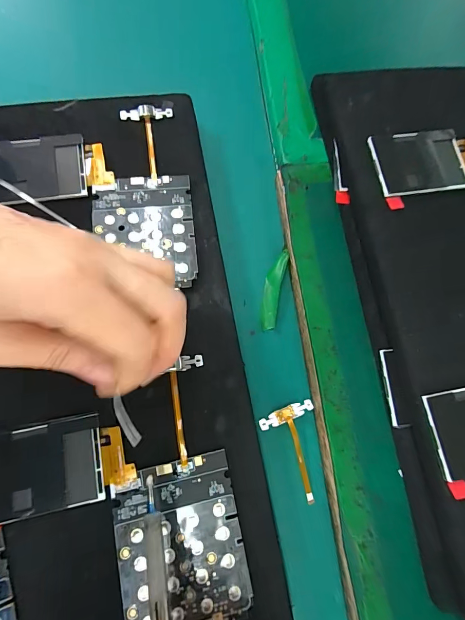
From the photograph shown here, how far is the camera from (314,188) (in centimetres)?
24.1

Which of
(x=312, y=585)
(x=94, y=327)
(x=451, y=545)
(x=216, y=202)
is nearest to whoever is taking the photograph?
(x=94, y=327)

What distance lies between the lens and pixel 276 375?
9.04 inches

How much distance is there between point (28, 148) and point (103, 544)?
23.7cm

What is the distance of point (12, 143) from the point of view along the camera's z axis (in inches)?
8.54

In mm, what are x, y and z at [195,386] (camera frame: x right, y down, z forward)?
(-21, 43, 201)

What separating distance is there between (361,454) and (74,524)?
0.160 m

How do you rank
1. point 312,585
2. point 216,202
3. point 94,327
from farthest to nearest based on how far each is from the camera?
point 216,202
point 312,585
point 94,327

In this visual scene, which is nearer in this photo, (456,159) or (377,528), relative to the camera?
(377,528)

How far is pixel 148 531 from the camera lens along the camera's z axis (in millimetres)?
153

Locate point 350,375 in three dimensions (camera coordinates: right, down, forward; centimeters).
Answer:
(7.3, 4.0, 21.5)

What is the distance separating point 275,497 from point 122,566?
0.303ft

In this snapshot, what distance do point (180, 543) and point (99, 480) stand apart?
5.2 cm

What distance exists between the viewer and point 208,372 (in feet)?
0.671

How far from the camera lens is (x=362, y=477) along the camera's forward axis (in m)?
0.202

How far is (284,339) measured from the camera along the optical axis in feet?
0.768

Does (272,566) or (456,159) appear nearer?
(272,566)

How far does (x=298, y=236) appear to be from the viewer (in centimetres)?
23.3

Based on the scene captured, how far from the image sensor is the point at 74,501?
18.0 cm

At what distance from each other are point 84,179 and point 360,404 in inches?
8.84

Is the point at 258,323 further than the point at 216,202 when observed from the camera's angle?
No

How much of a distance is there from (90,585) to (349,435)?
0.516 ft

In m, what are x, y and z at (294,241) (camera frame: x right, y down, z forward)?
(0.042, -0.047, 0.233)
